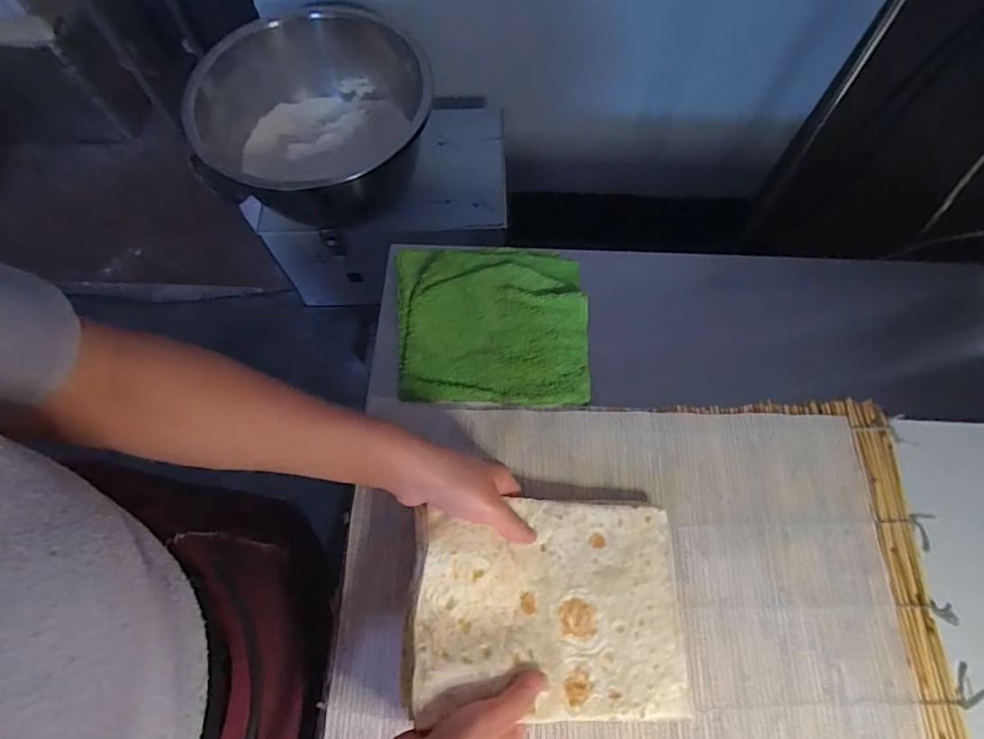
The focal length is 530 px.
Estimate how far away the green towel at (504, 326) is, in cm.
58.6
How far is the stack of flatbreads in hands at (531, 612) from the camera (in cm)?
43.3
